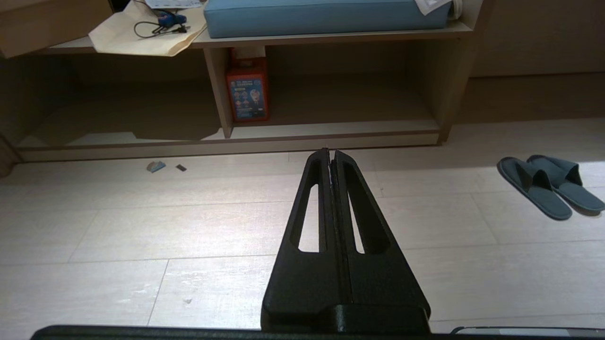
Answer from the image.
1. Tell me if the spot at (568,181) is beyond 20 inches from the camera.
yes
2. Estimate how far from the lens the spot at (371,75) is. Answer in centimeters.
Roughly 145.5 centimeters from the viewpoint.
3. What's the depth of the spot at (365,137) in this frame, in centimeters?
It's roughly 114.4 centimeters from the lens.
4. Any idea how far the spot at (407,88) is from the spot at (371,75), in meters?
0.190 meters
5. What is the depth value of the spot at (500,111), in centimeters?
I'd estimate 134.0 centimeters.
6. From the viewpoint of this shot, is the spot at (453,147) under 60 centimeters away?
no
